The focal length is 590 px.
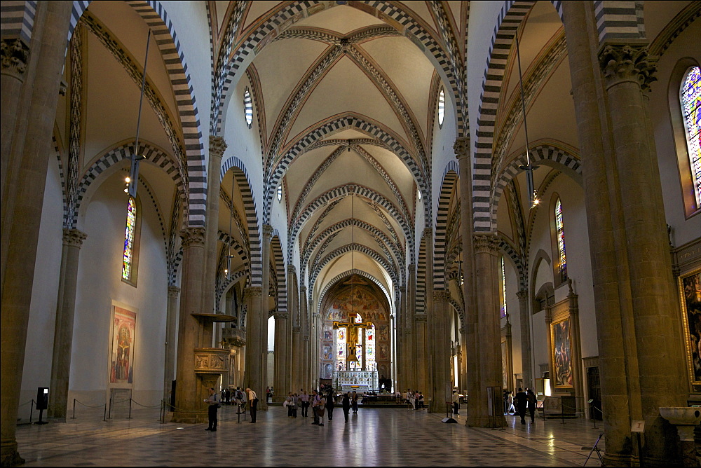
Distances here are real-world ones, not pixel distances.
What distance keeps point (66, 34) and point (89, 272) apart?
43.8 ft

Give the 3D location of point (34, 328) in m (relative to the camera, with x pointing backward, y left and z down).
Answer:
(-16.78, 9.03, 2.72)

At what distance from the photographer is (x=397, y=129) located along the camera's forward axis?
2495cm

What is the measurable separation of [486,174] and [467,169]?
635 mm

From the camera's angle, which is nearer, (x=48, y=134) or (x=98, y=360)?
(x=48, y=134)

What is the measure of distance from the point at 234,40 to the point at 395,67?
7.16 metres

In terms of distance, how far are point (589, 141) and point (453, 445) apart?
583 centimetres

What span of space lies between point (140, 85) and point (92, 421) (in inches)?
382

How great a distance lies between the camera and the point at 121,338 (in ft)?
72.9

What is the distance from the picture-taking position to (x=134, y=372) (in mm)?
23422

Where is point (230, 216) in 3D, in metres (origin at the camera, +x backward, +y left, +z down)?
(-21.45, 4.37, -0.63)

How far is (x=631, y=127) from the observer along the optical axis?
25.2 ft

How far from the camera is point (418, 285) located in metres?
28.9

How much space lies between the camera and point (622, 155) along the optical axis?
7.71m

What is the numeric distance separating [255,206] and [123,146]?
17.7 ft

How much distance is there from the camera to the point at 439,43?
1722cm

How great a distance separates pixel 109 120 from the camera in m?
18.6

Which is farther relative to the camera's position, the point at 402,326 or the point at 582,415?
the point at 402,326

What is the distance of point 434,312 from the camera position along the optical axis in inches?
945

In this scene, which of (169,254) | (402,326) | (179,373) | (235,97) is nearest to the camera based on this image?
(179,373)

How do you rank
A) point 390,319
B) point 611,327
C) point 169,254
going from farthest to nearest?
point 390,319 → point 169,254 → point 611,327

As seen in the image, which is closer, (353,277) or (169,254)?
(169,254)

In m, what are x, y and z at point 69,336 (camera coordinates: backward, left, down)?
(-17.80, 8.54, 3.12)
